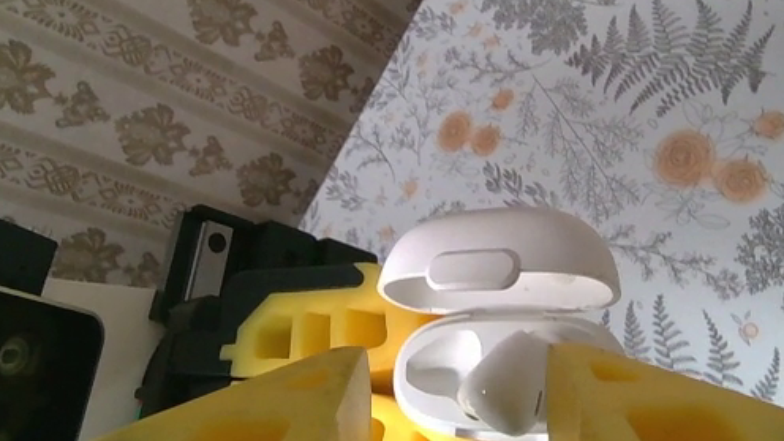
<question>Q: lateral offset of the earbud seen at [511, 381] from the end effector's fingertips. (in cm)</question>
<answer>Right: 0.8 centimeters</answer>
